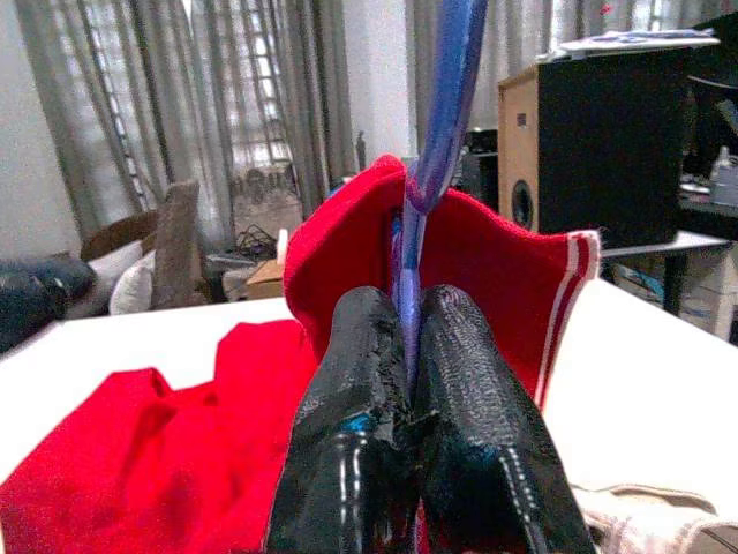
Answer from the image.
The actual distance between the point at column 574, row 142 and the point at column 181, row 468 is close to 79.8 centimetres.
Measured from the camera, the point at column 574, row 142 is 82.2 centimetres away.
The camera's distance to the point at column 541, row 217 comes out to 84.9 centimetres.
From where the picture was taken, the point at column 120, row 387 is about 39.8 centimetres away.
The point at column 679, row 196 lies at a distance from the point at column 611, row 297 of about 32.5 centimetres.
